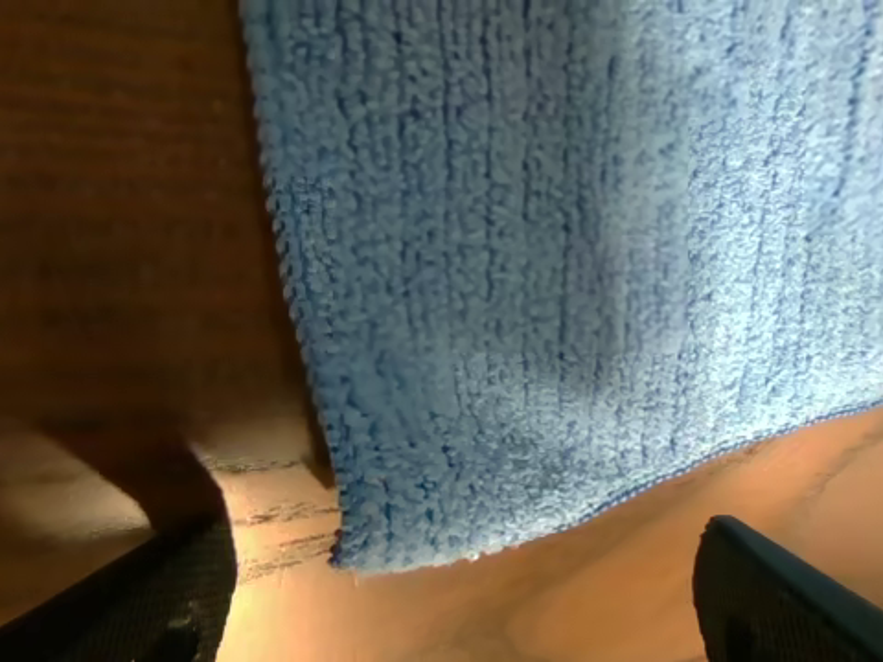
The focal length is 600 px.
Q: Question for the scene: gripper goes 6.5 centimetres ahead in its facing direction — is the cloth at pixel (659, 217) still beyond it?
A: no
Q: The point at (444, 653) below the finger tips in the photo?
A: yes
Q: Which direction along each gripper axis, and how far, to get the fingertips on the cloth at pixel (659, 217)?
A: 3.9 centimetres to the right, 4.1 centimetres up, 4.2 centimetres forward
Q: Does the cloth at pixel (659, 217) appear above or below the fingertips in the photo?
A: above
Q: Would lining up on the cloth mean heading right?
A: yes
